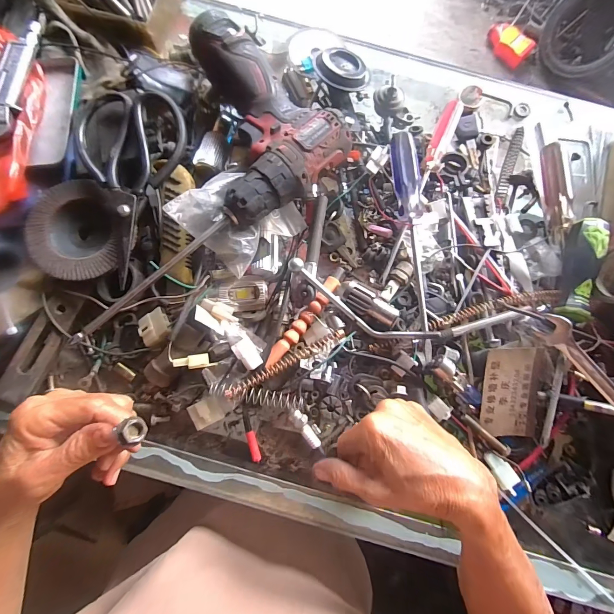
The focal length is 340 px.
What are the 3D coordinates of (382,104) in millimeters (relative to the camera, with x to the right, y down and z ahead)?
(86, -232, 385)

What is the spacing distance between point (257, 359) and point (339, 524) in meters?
0.182

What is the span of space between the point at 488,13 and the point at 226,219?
88.12 inches

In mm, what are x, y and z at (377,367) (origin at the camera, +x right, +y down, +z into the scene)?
(71, 61, 337)

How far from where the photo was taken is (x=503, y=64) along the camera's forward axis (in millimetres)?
1635

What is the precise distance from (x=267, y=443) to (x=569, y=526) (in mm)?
306

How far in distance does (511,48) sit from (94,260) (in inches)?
83.89

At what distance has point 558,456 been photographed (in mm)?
332

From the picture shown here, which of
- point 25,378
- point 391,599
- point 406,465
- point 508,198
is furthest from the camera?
point 391,599

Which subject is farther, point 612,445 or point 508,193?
point 508,193

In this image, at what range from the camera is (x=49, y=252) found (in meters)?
0.311

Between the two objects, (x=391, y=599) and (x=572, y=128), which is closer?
(x=572, y=128)

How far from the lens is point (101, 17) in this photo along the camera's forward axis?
37.3 centimetres

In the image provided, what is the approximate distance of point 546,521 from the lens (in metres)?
0.330

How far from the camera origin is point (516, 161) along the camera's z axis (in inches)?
15.28

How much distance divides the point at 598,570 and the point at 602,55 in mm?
2250

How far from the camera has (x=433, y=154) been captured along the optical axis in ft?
1.204

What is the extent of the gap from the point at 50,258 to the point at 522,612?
1.598 feet

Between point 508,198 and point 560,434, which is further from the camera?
point 508,198

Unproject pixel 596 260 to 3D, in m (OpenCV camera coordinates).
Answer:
(0.277, -0.044, 0.322)

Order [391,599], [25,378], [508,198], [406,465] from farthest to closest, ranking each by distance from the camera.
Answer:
[391,599] → [508,198] → [25,378] → [406,465]

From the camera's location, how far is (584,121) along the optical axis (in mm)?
410

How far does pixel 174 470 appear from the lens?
331mm
